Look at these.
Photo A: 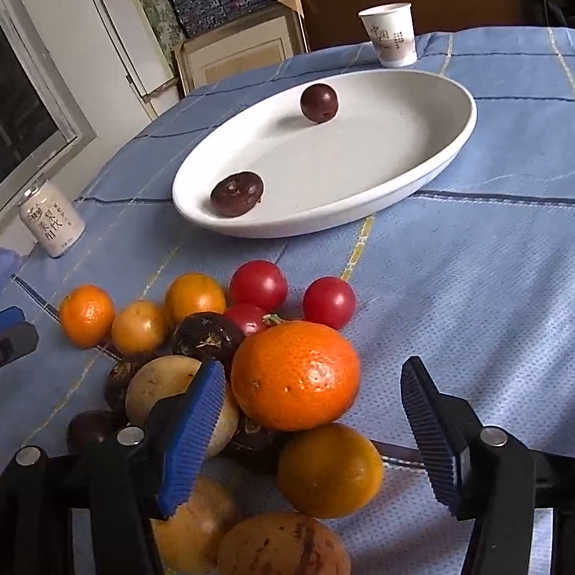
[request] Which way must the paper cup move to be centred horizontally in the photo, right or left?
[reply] left
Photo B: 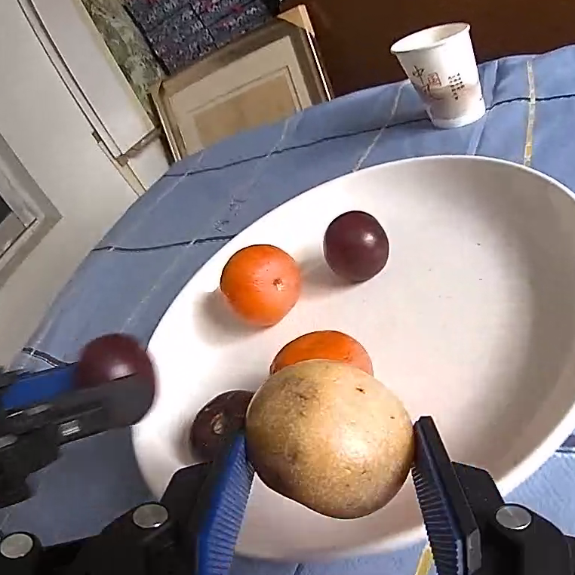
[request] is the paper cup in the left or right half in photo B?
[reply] right
